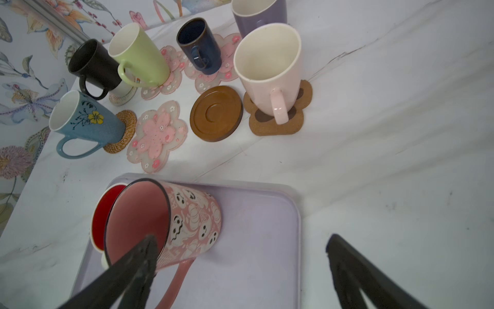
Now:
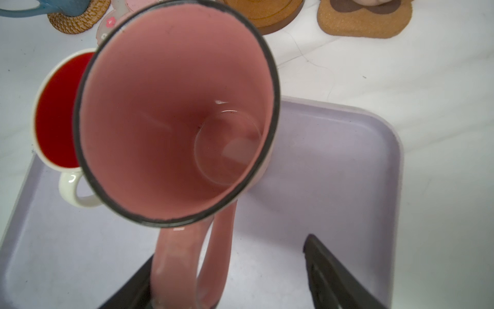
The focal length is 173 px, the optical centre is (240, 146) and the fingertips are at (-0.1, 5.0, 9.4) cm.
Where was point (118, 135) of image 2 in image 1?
[123, 237]
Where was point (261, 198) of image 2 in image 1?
[214, 259]
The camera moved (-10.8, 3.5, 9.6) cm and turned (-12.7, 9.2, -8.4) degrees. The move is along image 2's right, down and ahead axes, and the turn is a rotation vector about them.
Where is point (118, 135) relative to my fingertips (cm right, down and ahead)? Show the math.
In image 1: (123, 237)
Lens distortion: small, but non-square pixels can throw off triangulation
Estimated depth ≈ 8.4 cm
Right of the camera = (x - centre x) * depth / focal length = (118 - 240) * 8.4 / 173 = -5.9 cm
Down from the camera = (y - centre y) * depth / focal length = (135 - 146) * 8.4 / 173 = -0.5 cm
From the fingertips = (right, down, depth) - fingertips = (-5.9, -0.5, 8.4) - (-0.1, 5.0, 9.4) = (-5.8, -5.5, -1.0) cm
Between the fingers? no
